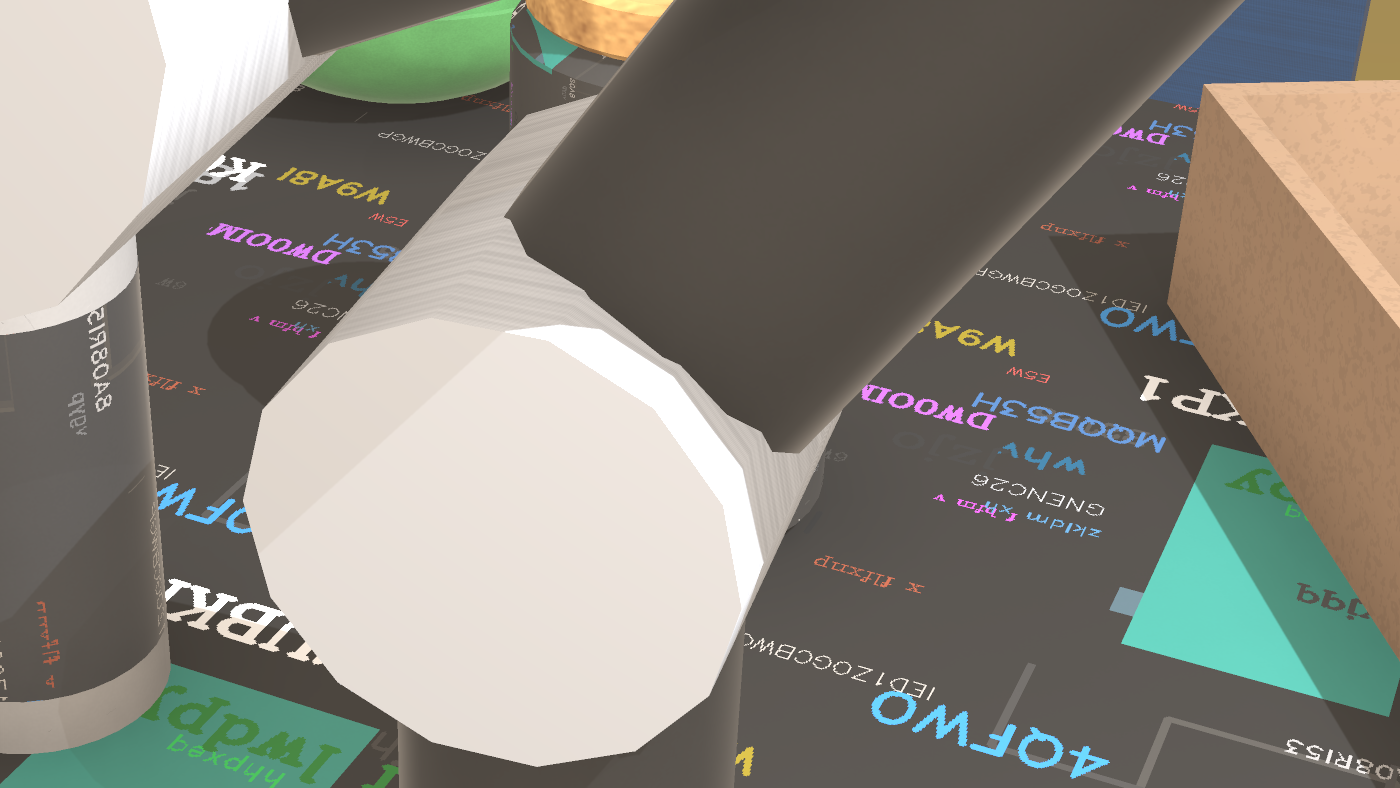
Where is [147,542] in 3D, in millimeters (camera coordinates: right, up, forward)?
(-125, -34, 552)

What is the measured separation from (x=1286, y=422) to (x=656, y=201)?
370 millimetres

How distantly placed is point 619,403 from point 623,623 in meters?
0.038

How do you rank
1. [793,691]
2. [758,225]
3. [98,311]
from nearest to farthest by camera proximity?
[758,225] → [98,311] → [793,691]

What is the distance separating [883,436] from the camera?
27.16 inches

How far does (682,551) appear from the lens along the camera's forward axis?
356 millimetres

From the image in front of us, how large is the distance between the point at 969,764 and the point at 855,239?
25.5 centimetres

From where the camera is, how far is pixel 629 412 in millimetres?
347

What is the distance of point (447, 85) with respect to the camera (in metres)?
0.839

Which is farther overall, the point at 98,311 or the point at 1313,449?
the point at 1313,449

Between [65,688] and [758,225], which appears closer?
[758,225]

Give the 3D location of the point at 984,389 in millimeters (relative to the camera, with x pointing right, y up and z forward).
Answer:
(84, 1, 715)

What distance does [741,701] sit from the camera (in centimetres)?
58.3

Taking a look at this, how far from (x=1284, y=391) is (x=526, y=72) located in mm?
238

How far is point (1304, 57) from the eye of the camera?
233.7 cm

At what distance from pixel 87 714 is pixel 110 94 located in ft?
1.085

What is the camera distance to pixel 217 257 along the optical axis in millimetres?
763

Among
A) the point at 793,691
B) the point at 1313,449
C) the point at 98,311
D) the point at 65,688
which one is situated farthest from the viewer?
the point at 1313,449

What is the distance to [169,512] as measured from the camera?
64.1 cm

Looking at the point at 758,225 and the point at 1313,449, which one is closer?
the point at 758,225

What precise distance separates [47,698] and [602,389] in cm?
25.1

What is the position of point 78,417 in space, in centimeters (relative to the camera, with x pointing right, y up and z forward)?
(-13.2, -0.5, 51.7)

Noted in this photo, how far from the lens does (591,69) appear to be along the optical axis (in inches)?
22.16
